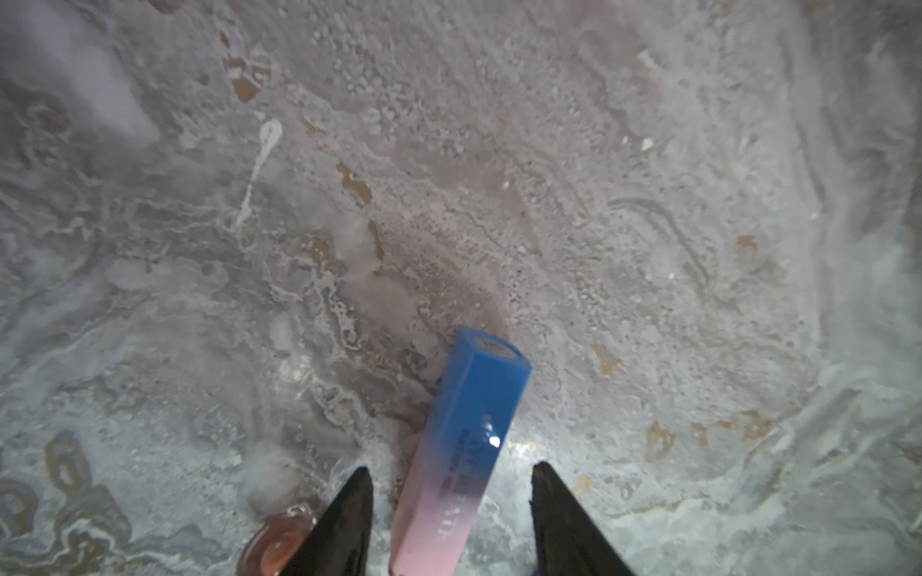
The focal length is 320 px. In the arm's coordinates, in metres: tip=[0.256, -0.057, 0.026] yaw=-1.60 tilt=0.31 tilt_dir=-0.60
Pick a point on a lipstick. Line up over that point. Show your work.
Lipstick: at (474, 408)
Spot straight below the gripper: (453, 477)
Offset right in the picture ≈ 0.004 m
Offset up in the picture ≈ 0.024 m
Picture right, in the arm's axes = (cos(yaw), sin(yaw)) = (cos(-1.60), sin(-1.60)) = (-0.029, -1.000)
Picture up, in the arm's axes = (-sin(yaw), cos(yaw)) = (1.000, -0.029)
Move = offset right × picture right + offset up × picture up = 0.004 × (-0.029, -1.000) + 0.024 × (1.000, -0.029) = (0.024, -0.005) m
Target = tip + move = (0.256, -0.057) + (0.024, -0.005) = (0.280, -0.062) m
Distance to move = √(0.024² + (-0.005)²) = 0.025 m
Already lined up (within 0.02 m)? 0.025 ≥ 0.02, so no
